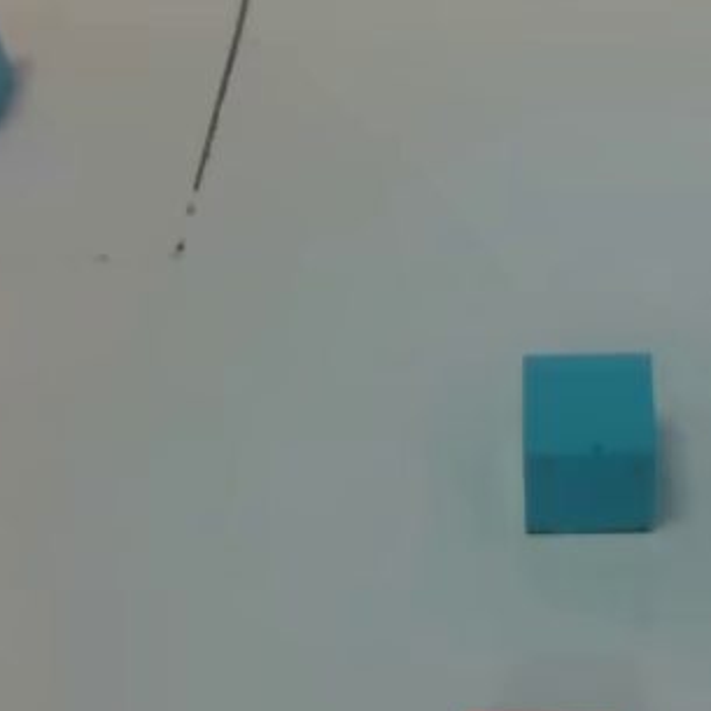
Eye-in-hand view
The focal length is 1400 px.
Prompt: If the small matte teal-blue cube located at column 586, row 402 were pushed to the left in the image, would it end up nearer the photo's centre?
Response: yes

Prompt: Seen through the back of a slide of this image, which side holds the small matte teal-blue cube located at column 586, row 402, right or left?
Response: left

